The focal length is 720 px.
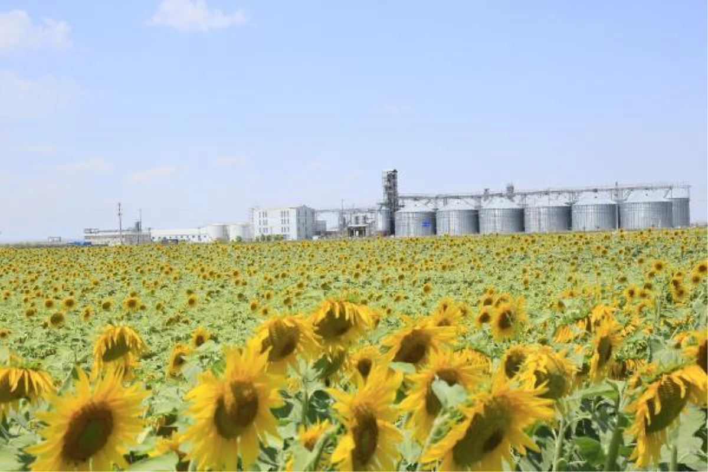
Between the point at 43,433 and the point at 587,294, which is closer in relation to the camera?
the point at 43,433

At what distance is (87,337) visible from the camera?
9.41 metres

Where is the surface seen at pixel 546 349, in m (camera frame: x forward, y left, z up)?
(1.89, -0.50, -0.30)

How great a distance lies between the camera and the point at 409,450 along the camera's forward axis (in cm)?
161

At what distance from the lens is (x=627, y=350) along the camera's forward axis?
11.6 feet

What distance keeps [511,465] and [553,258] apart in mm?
17770

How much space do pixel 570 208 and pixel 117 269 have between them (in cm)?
6068

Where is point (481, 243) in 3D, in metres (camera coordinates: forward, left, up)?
(22.75, -4.03, -0.25)

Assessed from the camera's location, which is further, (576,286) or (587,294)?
(576,286)

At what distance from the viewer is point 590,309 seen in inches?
118

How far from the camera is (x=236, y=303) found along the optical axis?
1278 cm

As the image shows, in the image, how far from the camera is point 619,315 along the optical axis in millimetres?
4477

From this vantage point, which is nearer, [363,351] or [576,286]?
[363,351]

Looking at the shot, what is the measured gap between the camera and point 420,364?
77.4 inches

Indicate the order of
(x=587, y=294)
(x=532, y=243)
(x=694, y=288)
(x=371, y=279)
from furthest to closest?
(x=532, y=243), (x=371, y=279), (x=694, y=288), (x=587, y=294)

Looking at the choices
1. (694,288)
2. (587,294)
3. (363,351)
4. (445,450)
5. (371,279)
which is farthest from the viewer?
(371,279)

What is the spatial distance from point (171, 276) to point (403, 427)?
16.7 m

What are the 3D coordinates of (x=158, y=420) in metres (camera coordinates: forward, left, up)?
(2.06, 0.56, -0.53)

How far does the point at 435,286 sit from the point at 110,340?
1162cm

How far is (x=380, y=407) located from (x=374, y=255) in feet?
67.2

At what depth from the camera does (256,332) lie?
6.83 ft

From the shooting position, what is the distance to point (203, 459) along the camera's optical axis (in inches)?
51.4

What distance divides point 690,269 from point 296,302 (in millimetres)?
7502
